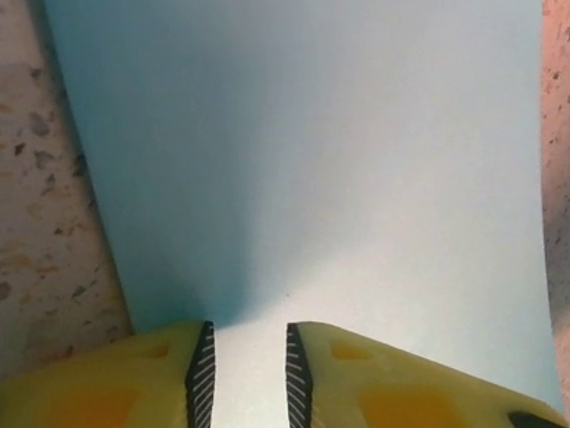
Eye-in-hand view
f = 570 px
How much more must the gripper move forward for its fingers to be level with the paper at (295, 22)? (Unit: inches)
0.6 in.
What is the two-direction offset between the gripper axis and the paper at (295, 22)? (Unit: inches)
Right 0.2 in, then up 2.0 in.
